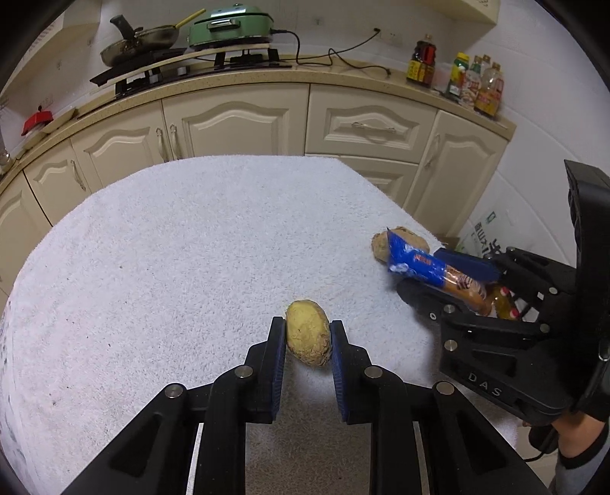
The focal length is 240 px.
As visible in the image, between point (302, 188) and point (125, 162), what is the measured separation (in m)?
0.762

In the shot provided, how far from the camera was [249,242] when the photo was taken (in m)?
0.186

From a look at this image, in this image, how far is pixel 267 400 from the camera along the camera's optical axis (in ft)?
0.221

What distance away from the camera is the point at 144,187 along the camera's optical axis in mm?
236

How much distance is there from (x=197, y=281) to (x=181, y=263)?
0.025 m

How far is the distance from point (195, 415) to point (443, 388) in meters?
0.083

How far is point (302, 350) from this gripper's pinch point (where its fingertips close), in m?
0.021

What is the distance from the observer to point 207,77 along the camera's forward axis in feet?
1.457

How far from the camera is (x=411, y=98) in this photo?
52.8 centimetres

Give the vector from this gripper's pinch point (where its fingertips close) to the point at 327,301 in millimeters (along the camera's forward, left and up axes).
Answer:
(26, -15, 12)

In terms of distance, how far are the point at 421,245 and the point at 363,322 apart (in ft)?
0.253

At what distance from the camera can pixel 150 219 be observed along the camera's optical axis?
0.658ft

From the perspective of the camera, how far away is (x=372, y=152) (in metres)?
0.692

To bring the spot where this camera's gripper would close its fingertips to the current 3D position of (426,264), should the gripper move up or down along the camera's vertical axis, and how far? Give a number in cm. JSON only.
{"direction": "up", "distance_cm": 3.6}

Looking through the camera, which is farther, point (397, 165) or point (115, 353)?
point (397, 165)

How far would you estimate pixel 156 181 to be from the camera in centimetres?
24.0

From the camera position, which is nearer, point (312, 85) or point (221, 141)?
point (312, 85)

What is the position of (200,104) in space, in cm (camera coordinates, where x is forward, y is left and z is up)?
(50.4, 29.4, 45.7)

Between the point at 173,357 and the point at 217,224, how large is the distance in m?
0.119

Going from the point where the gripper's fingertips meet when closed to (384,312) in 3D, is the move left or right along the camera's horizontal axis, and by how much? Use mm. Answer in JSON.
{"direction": "right", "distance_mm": 55}

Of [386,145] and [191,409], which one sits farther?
[386,145]

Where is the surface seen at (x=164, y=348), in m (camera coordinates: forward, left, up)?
(0.124, 0.089, -0.052)

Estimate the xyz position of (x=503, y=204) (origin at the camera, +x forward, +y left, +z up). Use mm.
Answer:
(628, -739, 232)

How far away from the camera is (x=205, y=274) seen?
165 mm

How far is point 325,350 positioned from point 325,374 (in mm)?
25

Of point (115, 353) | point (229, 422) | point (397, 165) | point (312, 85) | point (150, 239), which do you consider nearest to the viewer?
point (229, 422)

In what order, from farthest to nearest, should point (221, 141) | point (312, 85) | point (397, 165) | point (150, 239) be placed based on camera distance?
point (397, 165), point (221, 141), point (312, 85), point (150, 239)
